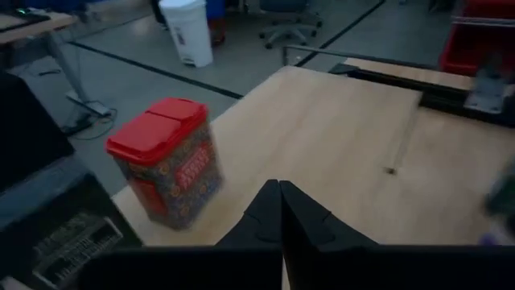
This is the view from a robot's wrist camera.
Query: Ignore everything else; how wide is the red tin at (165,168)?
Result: 6.7 centimeters
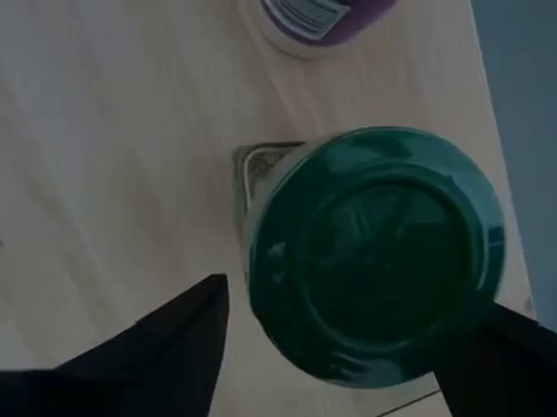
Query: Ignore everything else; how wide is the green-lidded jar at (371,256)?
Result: 4.5 centimeters
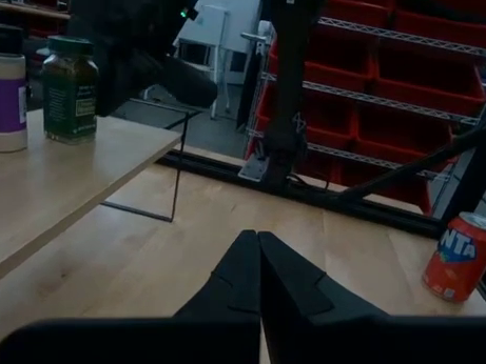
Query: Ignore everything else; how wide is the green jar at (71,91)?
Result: 5.5 centimeters
